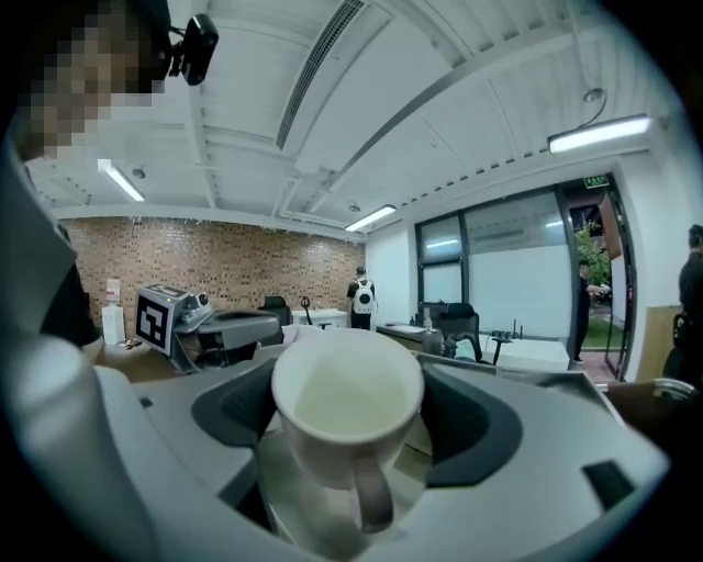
Quick one: depth of the spot at x=204, y=214? Tell me briefly. -> Somewhere near 242 cm.
What's the length of the vector from the spot at x=332, y=277 to the spot at x=500, y=276? Tell me briefly. -> That's roughly 332 cm.
Tell me how far into the scene the spot at x=243, y=229 sits, measured from the camera. Tell me briefly. -> It's roughly 289 cm from the lens.
Compare the depth of the spot at x=500, y=276 and the spot at x=332, y=277; which is closer to the camera? Tell me briefly. -> The spot at x=500, y=276 is closer to the camera.
Is the spot at x=481, y=176 in excess of 80 cm from the lens? -> Yep.
Is the spot at x=398, y=211 nearer than 200 cm to the camera or not? -> Nope.
The spot at x=201, y=254 is less than 500 cm from camera, true? -> Yep.
